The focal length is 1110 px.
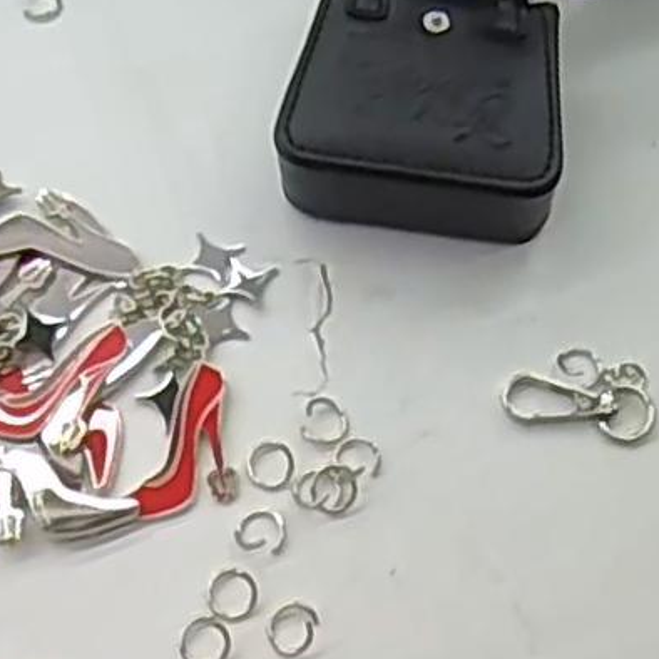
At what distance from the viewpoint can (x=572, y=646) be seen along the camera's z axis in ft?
0.89

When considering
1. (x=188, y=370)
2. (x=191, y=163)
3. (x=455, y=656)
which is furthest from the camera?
(x=191, y=163)

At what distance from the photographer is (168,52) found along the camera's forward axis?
1.150ft

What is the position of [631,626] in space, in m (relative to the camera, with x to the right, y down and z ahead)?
(0.075, 0.073, 0.274)

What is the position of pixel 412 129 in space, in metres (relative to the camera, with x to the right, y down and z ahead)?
(0.022, -0.053, 0.292)

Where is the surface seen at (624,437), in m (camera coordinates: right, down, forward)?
(0.078, 0.029, 0.293)

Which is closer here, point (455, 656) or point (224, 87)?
point (455, 656)

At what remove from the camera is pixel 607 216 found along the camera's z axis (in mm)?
323

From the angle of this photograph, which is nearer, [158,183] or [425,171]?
[425,171]

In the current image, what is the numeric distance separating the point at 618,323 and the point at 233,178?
0.391ft

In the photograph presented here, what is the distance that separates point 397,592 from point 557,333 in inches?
3.31

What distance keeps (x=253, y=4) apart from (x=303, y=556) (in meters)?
0.18

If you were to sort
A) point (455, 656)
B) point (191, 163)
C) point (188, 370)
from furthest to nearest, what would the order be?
1. point (191, 163)
2. point (188, 370)
3. point (455, 656)

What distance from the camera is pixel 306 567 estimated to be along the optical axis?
28.0 centimetres

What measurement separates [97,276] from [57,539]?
74 millimetres

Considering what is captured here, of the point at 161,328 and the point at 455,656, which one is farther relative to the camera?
the point at 161,328

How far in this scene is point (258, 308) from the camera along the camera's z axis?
31.1cm

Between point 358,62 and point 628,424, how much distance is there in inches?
4.76

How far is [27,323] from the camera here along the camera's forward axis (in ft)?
0.99

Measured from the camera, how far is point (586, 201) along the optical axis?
325 millimetres

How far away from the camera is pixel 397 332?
0.31 meters

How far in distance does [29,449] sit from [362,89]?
12.7cm

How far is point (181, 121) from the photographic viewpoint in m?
0.34
